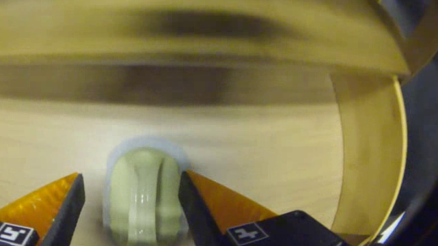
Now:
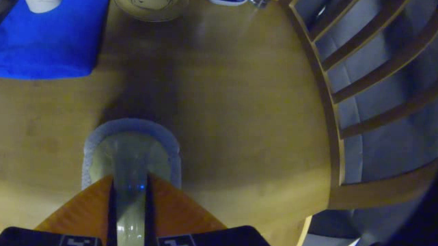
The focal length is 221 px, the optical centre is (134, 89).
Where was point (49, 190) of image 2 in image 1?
out of view
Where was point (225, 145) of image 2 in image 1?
out of view
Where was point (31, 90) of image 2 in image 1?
out of view
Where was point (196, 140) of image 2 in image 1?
out of view
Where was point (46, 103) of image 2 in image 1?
out of view
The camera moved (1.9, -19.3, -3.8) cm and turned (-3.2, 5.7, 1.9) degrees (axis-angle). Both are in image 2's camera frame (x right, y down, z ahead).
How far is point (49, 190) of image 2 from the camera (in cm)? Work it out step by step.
Match in image 1: out of view, so can't triangulate
Depth by eye ~ 16.4 cm
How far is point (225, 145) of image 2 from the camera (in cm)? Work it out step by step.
Match in image 1: out of view, so can't triangulate
Depth by eye ~ 18.3 cm
